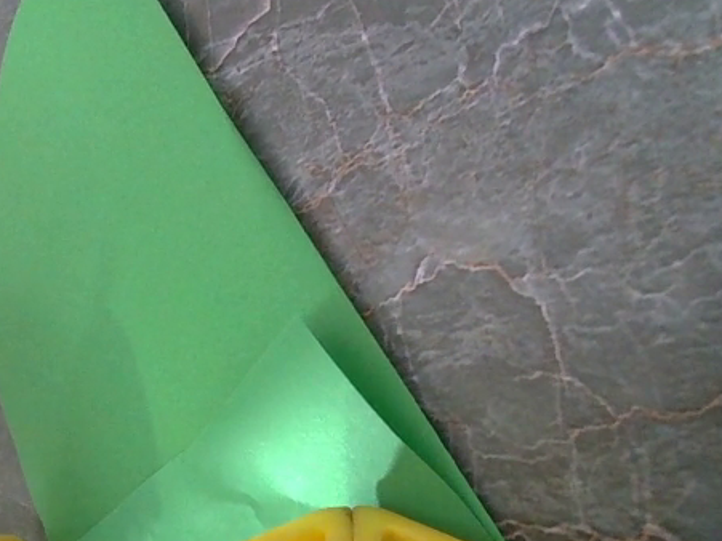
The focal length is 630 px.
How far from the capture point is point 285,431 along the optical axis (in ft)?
0.330

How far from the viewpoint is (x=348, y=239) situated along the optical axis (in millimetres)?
99

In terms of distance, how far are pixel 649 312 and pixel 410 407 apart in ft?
0.113

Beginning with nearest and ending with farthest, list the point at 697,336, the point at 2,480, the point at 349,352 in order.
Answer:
the point at 697,336
the point at 349,352
the point at 2,480

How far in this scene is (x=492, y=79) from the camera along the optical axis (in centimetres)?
8.8

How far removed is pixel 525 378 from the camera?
82 millimetres

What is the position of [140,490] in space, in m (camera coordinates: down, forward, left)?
(0.045, 0.125, 0.045)

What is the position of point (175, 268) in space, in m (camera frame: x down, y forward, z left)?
(0.000, 0.121, 0.036)

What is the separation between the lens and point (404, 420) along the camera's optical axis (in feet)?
0.293

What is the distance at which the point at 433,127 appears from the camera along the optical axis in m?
0.092

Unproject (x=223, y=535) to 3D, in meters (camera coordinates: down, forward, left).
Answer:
(0.048, 0.110, 0.025)

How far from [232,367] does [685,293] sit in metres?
0.074

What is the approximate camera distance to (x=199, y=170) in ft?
0.387

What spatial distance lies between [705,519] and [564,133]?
0.049 m

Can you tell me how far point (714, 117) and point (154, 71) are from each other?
10.1 cm

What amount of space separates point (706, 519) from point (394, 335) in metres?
0.046

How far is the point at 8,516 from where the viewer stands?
152mm

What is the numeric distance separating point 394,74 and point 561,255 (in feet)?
0.125

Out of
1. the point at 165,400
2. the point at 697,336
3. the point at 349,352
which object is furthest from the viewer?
the point at 165,400

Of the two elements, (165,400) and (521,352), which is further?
(165,400)

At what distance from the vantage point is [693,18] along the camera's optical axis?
7.4cm

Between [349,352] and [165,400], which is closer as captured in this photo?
[349,352]

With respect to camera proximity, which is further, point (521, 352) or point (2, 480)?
point (2, 480)
